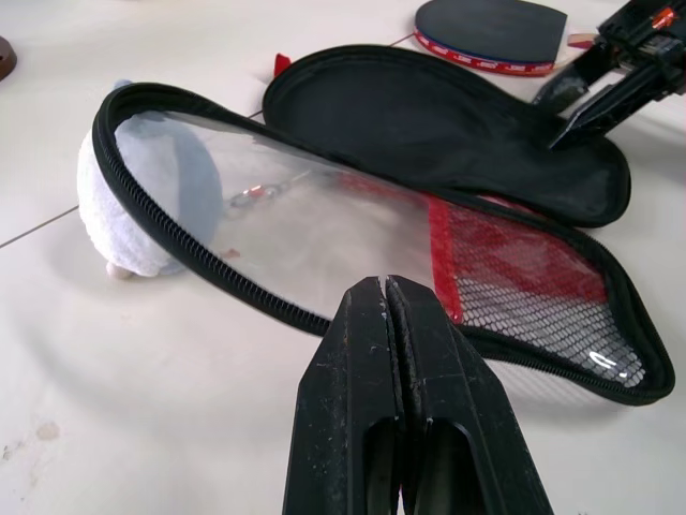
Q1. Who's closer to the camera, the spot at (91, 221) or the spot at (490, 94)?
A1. The spot at (91, 221) is the nearer one.

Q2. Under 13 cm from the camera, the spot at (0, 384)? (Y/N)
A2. N

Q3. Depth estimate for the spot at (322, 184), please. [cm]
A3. Its depth is about 26.3 cm.

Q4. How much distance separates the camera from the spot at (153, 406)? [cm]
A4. 17.6 cm or so.

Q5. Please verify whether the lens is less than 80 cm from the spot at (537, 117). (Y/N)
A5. Y

